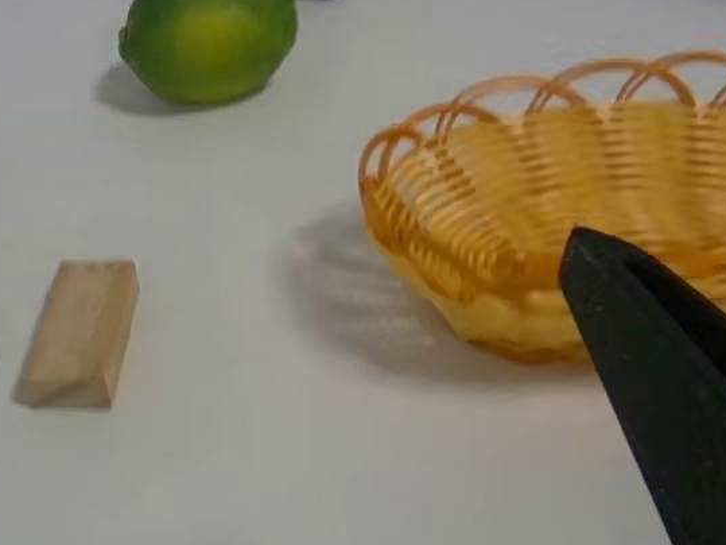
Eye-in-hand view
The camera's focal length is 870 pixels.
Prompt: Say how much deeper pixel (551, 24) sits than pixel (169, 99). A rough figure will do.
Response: The offset in depth of pixel (551, 24) relative to pixel (169, 99) is 7 centimeters.

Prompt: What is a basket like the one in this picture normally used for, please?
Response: Holding or serving food

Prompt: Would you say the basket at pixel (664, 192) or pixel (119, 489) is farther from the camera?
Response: As for the basket at pixel (664, 192) and pixel (119, 489), the farther away is the basket at pixel (664, 192).

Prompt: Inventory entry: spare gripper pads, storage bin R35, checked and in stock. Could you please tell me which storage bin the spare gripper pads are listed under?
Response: The spare gripper pads are listed under storage bin R35.

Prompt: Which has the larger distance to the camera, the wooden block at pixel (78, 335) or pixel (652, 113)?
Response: Of the wooden block at pixel (78, 335) and pixel (652, 113), the more distant from the viewpoint is pixel (652, 113).

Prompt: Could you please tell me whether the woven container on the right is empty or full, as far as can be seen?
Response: It looks empty

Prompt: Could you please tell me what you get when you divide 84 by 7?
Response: Dividing 84 by 7 gives 12.

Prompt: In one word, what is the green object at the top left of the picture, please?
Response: Lime

